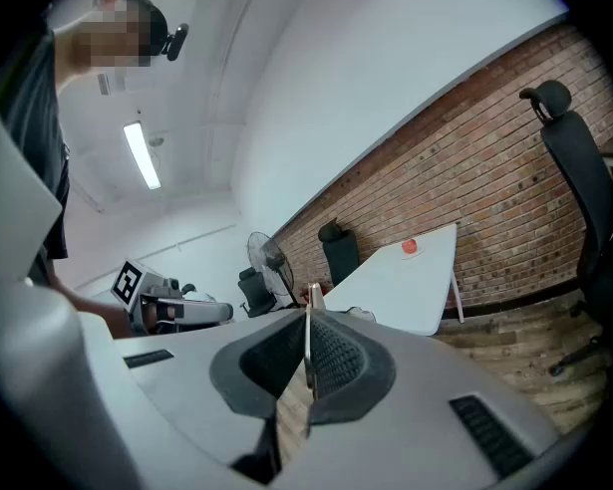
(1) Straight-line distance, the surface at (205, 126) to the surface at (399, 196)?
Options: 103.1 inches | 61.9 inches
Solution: 103.1 inches
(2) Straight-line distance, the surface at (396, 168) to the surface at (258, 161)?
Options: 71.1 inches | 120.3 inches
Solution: 71.1 inches
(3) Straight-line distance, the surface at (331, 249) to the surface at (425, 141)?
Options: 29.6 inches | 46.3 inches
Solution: 46.3 inches
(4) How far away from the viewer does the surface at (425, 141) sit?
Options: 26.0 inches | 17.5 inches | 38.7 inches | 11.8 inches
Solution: 26.0 inches
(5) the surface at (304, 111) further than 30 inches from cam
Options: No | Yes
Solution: Yes
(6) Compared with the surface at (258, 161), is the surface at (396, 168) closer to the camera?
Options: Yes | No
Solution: Yes
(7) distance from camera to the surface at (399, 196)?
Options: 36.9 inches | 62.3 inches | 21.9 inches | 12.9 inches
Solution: 36.9 inches
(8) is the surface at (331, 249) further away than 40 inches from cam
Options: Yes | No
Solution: Yes
